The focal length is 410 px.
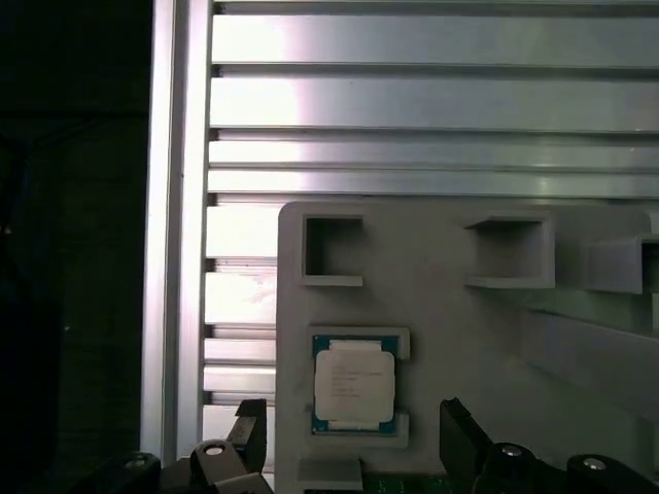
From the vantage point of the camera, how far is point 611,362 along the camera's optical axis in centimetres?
16.0

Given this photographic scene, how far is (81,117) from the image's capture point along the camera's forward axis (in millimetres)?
1068

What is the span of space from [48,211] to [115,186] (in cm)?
19.7

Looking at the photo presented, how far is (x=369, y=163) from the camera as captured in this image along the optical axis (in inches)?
9.74

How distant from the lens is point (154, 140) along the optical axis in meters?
0.25

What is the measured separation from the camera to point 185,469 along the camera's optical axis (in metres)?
0.10

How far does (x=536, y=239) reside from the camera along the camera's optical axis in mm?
204

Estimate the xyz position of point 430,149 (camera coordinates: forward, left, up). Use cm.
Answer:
(24.7, -6.3, 6.1)

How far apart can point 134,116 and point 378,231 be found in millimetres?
1067

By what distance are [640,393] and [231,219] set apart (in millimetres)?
211

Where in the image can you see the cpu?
(352, 384)

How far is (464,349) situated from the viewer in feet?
0.77

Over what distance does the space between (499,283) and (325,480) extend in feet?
0.44

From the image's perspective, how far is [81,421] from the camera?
107.3 cm

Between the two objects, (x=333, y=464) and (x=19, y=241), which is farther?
(x=19, y=241)

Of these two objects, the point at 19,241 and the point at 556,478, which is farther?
the point at 19,241

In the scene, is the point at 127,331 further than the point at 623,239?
Yes

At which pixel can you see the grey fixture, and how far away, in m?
(463, 341), 0.235 m

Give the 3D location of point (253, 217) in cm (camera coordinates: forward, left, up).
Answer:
(24.7, 4.4, 2.0)
